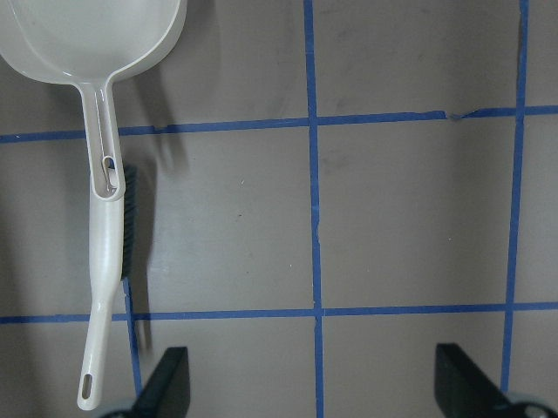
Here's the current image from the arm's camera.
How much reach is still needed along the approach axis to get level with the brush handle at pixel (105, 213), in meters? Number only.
0.287
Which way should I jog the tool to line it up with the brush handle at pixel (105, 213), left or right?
left
